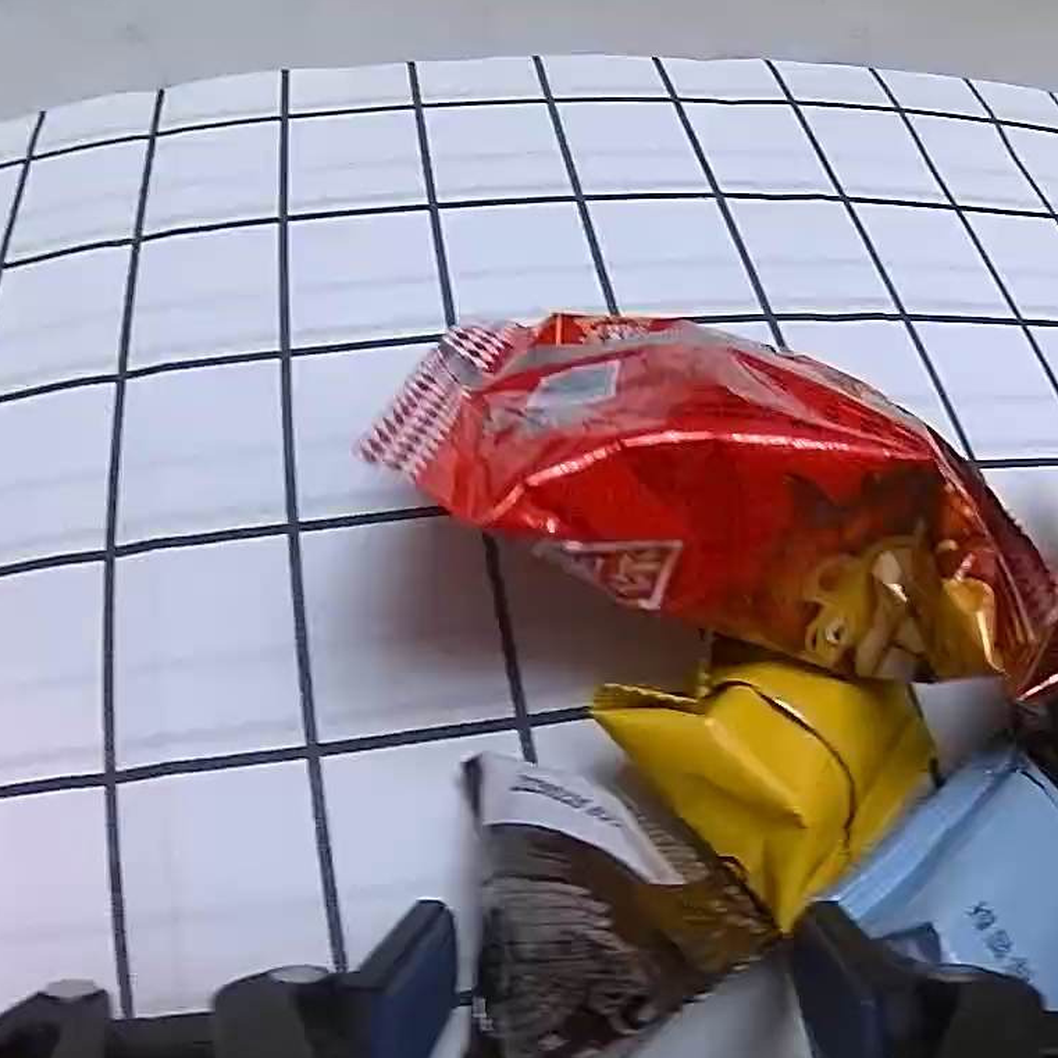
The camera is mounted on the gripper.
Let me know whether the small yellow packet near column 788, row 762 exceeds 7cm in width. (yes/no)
no
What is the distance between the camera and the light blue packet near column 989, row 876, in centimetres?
16.0cm
